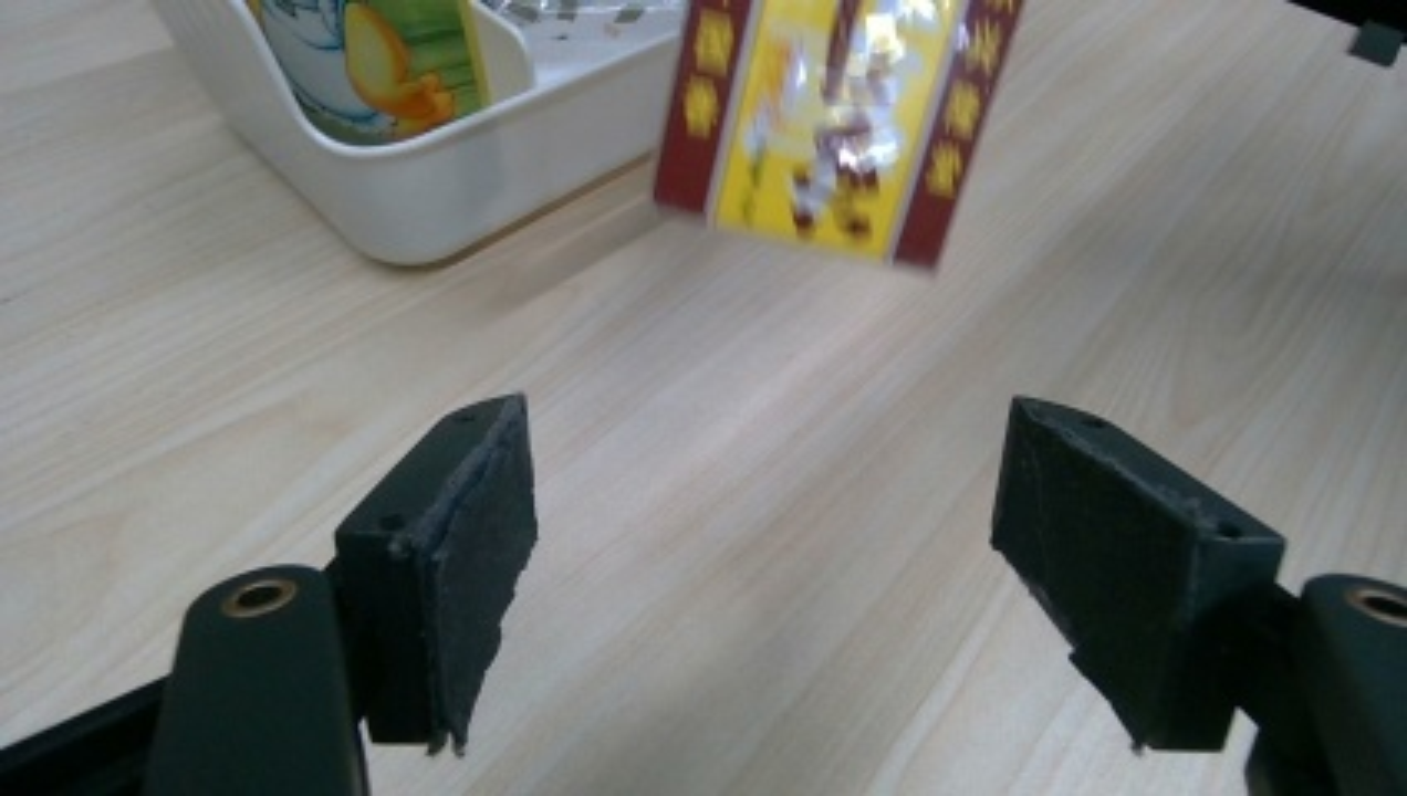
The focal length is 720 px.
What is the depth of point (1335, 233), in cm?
28.2
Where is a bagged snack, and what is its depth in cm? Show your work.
Pixel: (834, 91)
Endpoints: (679, 77), (972, 135)
Apparent size = sqrt((972 - 679)**2 + (135 - 77)**2) = 299 px
Physical size ~ 5.4 cm
Distance from the camera = focal length * physical size / apparent size = 720 * 5.4 / 299 = 13.0 cm
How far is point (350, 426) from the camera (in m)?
0.196
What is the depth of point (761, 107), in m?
0.129
